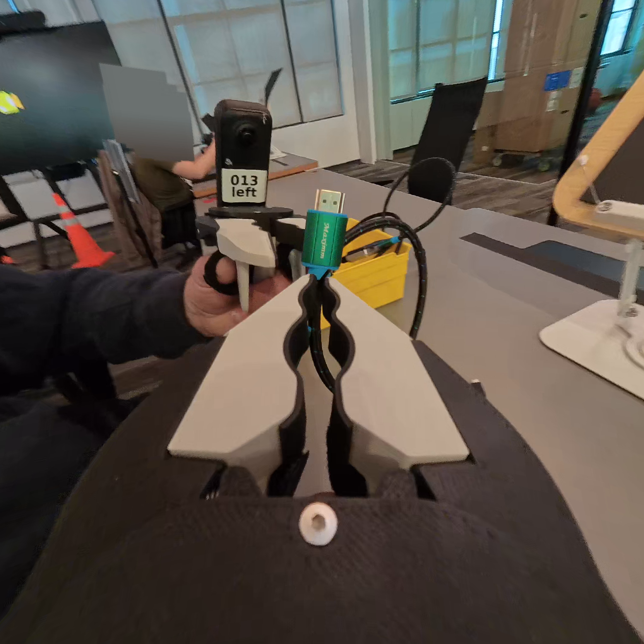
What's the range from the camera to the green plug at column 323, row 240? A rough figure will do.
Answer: Roughly 14 cm
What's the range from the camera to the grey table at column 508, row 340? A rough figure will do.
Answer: Roughly 44 cm
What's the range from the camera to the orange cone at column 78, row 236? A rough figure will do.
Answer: Roughly 298 cm
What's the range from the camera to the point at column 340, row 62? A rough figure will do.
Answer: Roughly 454 cm
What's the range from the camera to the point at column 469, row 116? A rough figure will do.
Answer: Roughly 111 cm
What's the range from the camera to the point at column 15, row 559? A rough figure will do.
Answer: Roughly 20 cm
